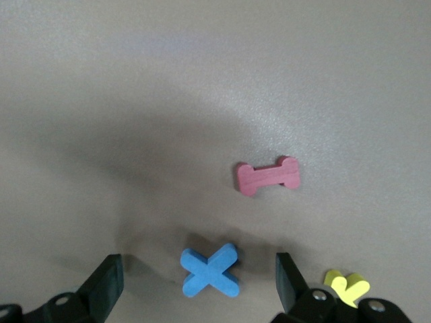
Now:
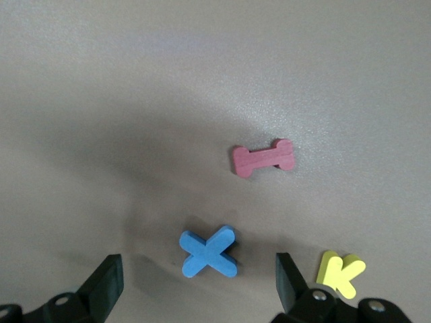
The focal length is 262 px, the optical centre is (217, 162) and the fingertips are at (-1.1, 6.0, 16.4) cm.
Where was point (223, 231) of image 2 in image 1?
[225, 250]
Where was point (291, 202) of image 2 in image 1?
[295, 220]
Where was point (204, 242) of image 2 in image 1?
[206, 260]
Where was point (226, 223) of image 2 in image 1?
[228, 241]
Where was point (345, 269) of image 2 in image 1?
[349, 289]
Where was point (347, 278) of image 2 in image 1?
[351, 299]
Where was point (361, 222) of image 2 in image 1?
[365, 241]
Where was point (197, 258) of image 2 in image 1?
[198, 277]
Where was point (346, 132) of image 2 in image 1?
[352, 150]
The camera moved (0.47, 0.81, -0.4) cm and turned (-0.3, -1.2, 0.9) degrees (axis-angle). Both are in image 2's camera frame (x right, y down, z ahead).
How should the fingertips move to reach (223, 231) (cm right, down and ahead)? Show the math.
Match in image 1: (225, 250)
Lens distortion: small
Corrected for the turn = (225, 250) rotated by (0.3, 1.2, -0.9) degrees = (232, 248)
Disparity in y = 248 − 231 = 17 px
Pixels from centre = 248 − 162 = 86 px
Depth = (focal length × move down − pixels from centre × move ahead) / disparity = (262 × 0.81 − 86 × (-0.4)) / 17 = (212.22 − (-34.4)) / 17 = 246.62 / 17 = 14.5 cm
Right of the camera = (x − centre x) × depth / focal length = (223 − 217) × 14.5 / 262 = 0.3 cm
Down from the camera = (y − centre y) × depth / focal length = (231 − 162) × 14.5 / 262 = 3.8 cm
From the fingertips = (right, down, depth) − fingertips = (0.3, 3.8, 14.5) − (-1.1, 6.0, 16.4) = (1.4, -2.2, -1.9) cm
Between the fingers? no
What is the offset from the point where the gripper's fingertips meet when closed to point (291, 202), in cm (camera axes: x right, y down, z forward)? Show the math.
Match in image 1: (295, 220)
Lens distortion: small
Corrected for the turn = (295, 220) rotated by (0.3, 1.2, -0.9) degrees = (302, 218)
Disparity in y = 218 − 202 = 16 px
Pixels from centre = 218 − 162 = 56 px
Depth = (focal length × move down − pixels from centre × move ahead) / disparity = (262 × 0.81 − 56 × (-0.4)) / 16 = (212.22 − (-22.4)) / 16 = 234.62 / 16 = 14.7 cm
Right of the camera = (x − centre x) × depth / focal length = (291 − 217) × 14.7 / 262 = 4.2 cm
Down from the camera = (y − centre y) × depth / focal length = (202 − 162) × 14.7 / 262 = 2.2 cm
From the fingertips = (right, down, depth) − fingertips = (4.2, 2.2, 14.7) − (-1.1, 6.0, 16.4) = (5.3, -3.8, -1.7) cm
Between the fingers? no
